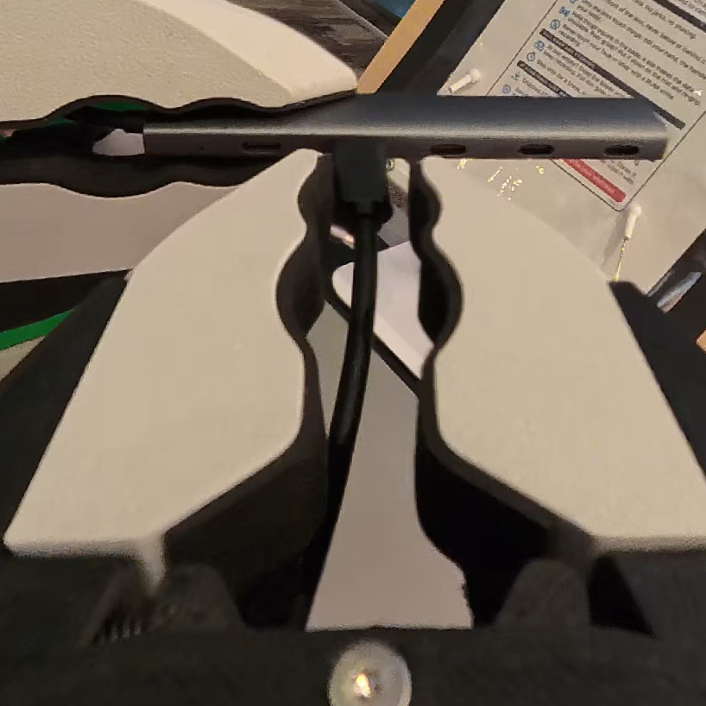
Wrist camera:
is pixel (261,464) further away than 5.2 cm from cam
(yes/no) yes
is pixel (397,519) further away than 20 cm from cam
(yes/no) yes
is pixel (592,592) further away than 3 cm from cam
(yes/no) yes
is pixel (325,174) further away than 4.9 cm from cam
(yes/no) yes
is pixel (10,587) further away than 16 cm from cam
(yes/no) no
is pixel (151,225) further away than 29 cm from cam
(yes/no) no
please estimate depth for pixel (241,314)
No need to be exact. 9 cm
